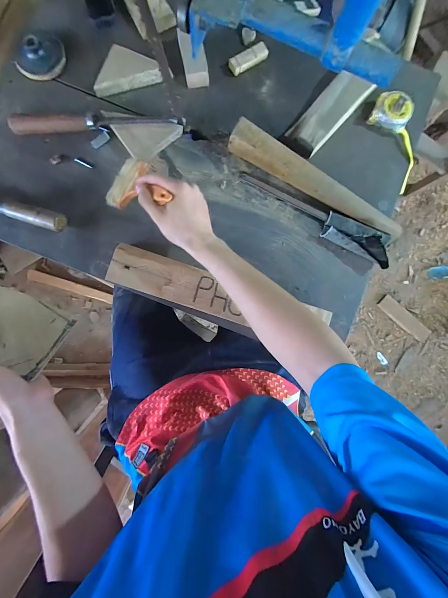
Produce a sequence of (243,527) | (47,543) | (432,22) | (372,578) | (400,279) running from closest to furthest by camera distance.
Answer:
(372,578) → (243,527) → (47,543) → (432,22) → (400,279)

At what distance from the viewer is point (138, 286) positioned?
0.447 metres

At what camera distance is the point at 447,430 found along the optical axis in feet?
4.263

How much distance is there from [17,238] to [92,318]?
748mm

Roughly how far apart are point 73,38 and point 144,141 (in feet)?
0.834

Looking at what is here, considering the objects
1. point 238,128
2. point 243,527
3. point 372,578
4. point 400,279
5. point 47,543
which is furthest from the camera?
point 400,279

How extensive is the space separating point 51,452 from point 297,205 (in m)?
0.559

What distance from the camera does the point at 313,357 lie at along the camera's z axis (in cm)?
32.8

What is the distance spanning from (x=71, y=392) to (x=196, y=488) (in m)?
0.982

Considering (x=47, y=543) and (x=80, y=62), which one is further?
(x=80, y=62)

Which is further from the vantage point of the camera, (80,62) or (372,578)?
(80,62)

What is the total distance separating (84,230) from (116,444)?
403mm

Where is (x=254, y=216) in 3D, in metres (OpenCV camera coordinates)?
(0.058, -0.161, 0.500)

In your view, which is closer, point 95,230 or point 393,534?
point 393,534

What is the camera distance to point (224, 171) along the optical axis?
500mm

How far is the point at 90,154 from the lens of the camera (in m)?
0.487

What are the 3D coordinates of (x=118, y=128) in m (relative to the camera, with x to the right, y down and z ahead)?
(-0.190, -0.307, 0.462)

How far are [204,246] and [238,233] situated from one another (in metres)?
0.158

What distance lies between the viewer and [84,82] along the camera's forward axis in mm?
494

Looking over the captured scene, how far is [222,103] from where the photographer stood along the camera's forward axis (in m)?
0.506

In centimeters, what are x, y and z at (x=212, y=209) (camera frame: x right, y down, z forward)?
(-2.2, -17.3, 49.6)

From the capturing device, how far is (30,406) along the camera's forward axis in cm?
33.8

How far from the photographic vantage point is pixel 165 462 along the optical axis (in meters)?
0.398
